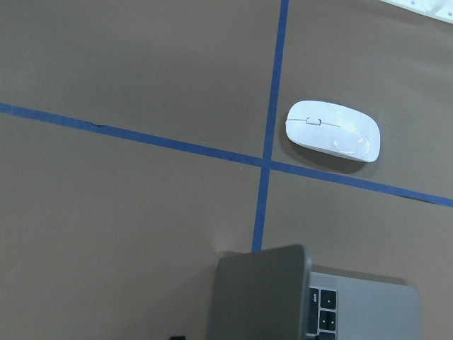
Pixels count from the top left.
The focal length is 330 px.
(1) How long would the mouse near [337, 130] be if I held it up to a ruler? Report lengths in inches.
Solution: 4.3 inches
